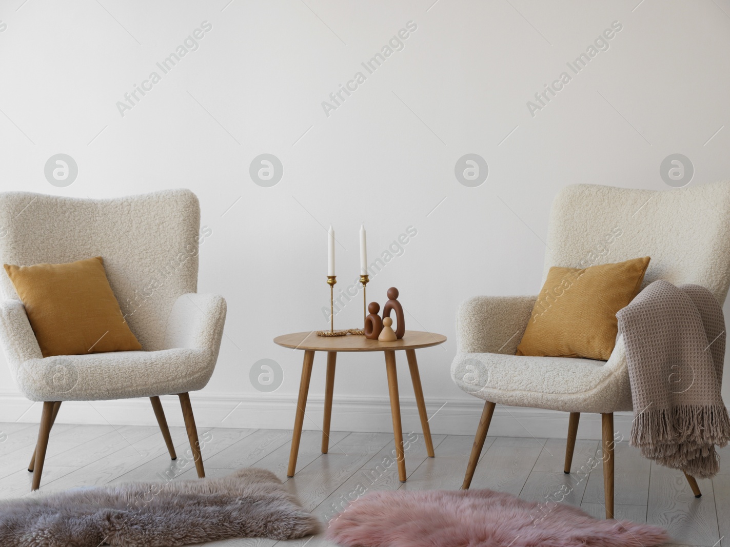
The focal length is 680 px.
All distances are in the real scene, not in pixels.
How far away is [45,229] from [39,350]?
1.88ft

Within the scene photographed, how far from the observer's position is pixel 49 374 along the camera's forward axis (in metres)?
1.91

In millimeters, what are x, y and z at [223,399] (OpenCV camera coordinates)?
(-604, 540, 2932)

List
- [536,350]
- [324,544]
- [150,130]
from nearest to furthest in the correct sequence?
[324,544], [536,350], [150,130]

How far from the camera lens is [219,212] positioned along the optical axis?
2.94 m

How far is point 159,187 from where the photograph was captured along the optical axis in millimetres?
2976

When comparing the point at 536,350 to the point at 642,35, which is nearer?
the point at 536,350

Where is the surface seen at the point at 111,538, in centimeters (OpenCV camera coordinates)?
(-59, 62, 160)

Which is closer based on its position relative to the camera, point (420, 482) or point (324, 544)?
point (324, 544)

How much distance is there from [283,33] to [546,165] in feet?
3.98

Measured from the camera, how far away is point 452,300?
2.73 m

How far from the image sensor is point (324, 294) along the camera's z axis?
9.26 ft

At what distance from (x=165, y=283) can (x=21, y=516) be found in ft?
3.15

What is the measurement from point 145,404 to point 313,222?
3.54 feet

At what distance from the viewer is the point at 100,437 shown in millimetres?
2780

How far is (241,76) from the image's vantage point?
290 centimetres

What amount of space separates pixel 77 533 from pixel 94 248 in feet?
3.82

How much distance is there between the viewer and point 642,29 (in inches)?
99.9

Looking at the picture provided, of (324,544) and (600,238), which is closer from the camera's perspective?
(324,544)

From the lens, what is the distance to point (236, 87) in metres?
2.90

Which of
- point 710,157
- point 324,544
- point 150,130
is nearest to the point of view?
point 324,544

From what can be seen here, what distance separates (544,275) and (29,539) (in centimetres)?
167

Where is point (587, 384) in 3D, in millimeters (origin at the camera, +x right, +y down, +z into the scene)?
(546, 272, 1672)
